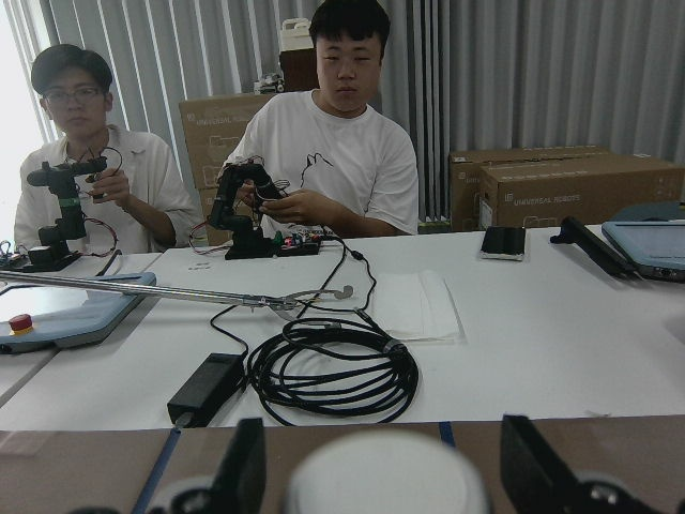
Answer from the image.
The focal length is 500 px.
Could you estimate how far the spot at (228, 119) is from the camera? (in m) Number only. 2.71
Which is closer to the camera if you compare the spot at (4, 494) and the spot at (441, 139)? spot at (4, 494)
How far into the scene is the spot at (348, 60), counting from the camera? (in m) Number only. 1.19
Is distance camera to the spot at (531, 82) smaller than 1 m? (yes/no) No
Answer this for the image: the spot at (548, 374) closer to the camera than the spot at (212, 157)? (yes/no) Yes
